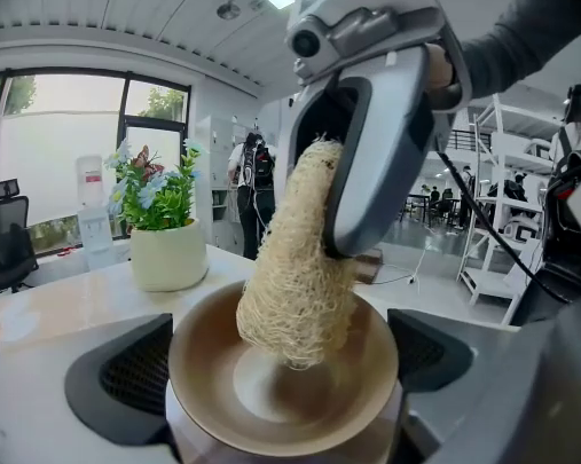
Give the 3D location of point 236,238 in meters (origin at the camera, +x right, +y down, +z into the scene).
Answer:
(-0.743, 0.095, 2.318)

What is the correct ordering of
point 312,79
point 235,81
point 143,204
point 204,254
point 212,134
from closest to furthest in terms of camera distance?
point 312,79 < point 143,204 < point 204,254 < point 212,134 < point 235,81

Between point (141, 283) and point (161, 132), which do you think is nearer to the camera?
point (141, 283)

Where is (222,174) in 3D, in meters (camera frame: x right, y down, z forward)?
(-0.825, -0.704, 1.976)

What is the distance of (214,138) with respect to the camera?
178.3cm

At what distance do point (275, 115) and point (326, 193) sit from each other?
3802 millimetres

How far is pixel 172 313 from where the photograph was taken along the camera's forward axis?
0.145 m

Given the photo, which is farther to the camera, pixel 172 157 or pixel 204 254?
pixel 172 157

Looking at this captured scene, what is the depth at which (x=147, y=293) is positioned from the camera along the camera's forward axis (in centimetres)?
16.9

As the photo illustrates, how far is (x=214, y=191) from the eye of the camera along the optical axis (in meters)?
1.965

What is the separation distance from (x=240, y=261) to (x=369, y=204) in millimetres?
249

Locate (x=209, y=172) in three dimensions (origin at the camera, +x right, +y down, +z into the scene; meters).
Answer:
(-0.938, -0.692, 1.830)

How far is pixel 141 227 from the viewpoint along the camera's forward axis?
0.568 ft

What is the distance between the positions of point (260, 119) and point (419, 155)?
3427 millimetres

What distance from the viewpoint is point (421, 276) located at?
1694mm

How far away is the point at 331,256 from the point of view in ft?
0.269

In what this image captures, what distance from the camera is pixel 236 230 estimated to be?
2302 mm

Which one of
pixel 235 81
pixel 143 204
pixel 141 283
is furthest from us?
pixel 235 81

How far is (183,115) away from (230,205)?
154.1 cm

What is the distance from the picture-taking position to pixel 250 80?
2.309m

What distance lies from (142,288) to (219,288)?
102 mm

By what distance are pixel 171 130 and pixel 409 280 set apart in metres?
3.503

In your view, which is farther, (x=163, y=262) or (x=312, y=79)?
(x=163, y=262)
